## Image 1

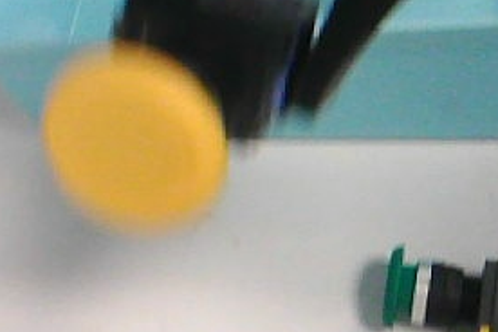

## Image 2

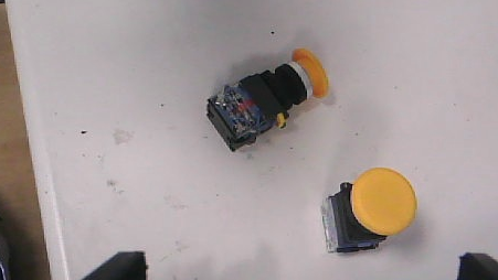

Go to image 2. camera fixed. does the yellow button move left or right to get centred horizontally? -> Left.
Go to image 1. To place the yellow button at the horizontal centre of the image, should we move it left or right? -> Right.
